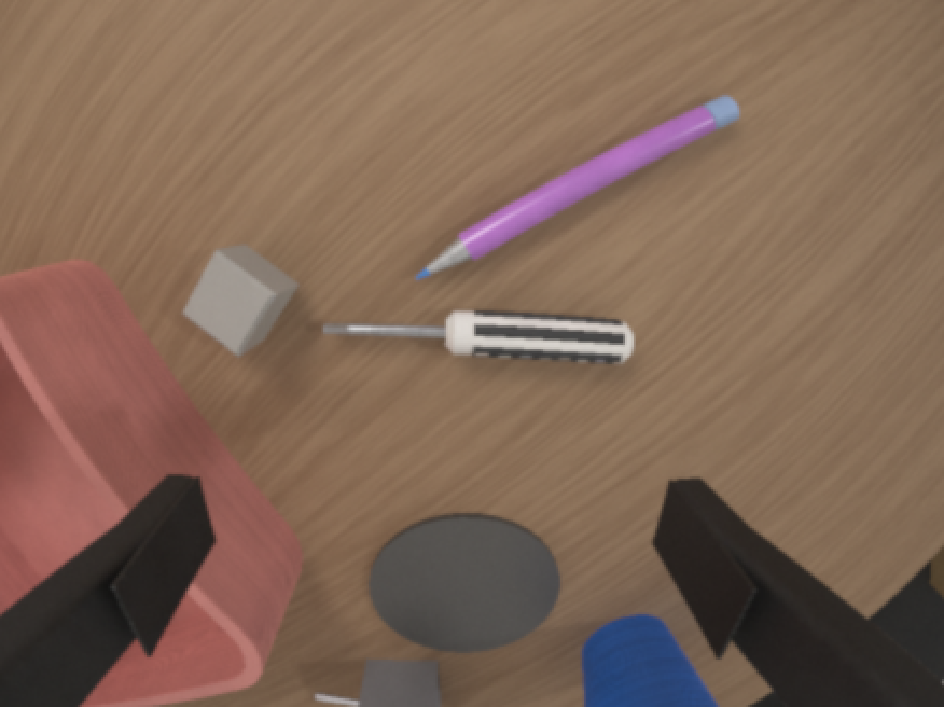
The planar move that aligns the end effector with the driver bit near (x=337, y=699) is 69 millimetres to the left and 224 millimetres down.
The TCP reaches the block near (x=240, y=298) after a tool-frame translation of 68 millimetres to the left, 40 millimetres up and 70 millimetres forward.
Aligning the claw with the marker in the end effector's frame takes 54 millimetres to the right and 79 millimetres up.
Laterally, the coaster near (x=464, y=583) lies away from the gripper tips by 14 millimetres to the right.
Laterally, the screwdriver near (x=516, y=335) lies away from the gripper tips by 29 millimetres to the right.
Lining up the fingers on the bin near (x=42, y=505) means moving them 255 millimetres to the left and 82 millimetres down.
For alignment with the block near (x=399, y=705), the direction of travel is left.
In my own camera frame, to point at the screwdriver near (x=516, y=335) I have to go up.
